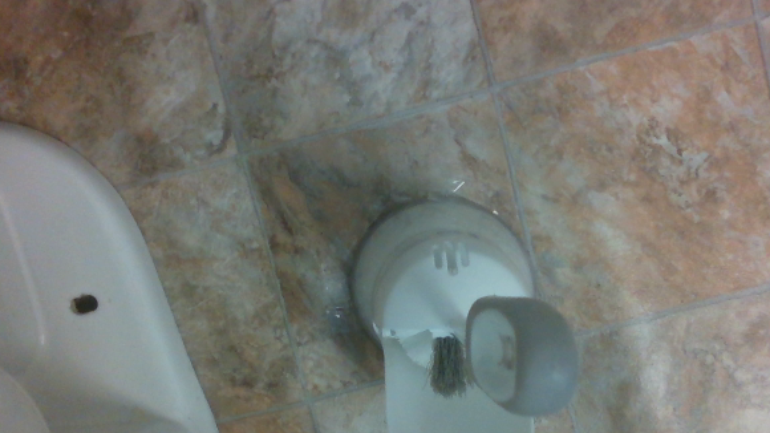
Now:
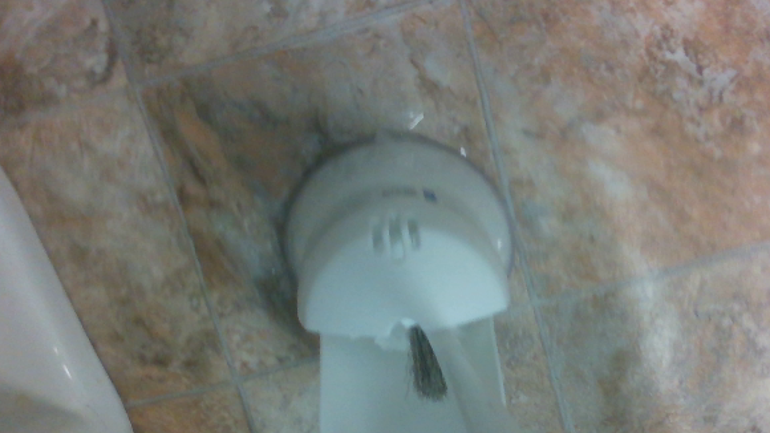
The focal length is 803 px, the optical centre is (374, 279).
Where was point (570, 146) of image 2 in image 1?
[580, 210]
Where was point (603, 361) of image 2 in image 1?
[610, 387]
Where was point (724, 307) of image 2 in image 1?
[707, 346]
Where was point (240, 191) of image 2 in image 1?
[318, 241]
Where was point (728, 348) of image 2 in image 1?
[713, 378]
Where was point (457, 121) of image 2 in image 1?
[490, 187]
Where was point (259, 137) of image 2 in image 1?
[335, 198]
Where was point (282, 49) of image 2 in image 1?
[356, 132]
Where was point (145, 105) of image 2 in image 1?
[248, 172]
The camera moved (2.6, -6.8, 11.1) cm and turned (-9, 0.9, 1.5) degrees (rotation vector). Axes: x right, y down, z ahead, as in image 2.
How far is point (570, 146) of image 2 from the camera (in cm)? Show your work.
In image 1: (580, 210)
Lens distortion: small
Without the rotation = (580, 210) rotated by (9, -0.9, -1.5) degrees = (568, 75)
Parallax in y = 75 - 146 = -71 px
Pixels from centre = 75 - 279 = -204 px
Depth = (focal length × move down - pixels from centre × move ahead) / parallax = (803 × (-6.8) - (-204) × 11.1) / (-71) = (-5460.4 - (-2264.4)) / (-71) = -3196 / (-71) = 45.0 cm
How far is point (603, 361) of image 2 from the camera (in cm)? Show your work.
In image 1: (610, 387)
Lens distortion: small
Without the rotation = (610, 387) rotated by (9, -0.9, -1.5) degrees = (596, 254)
Parallax in y = 254 - 361 = -107 px
Pixels from centre = 254 - 279 = -25 px
Depth = (focal length × move down - pixels from centre × move ahead) / parallax = (803 × (-6.8) - (-25) × 11.1) / (-107) = (-5460.4 - (-277.5)) / (-107) = -5182.9 / (-107) = 48.4 cm
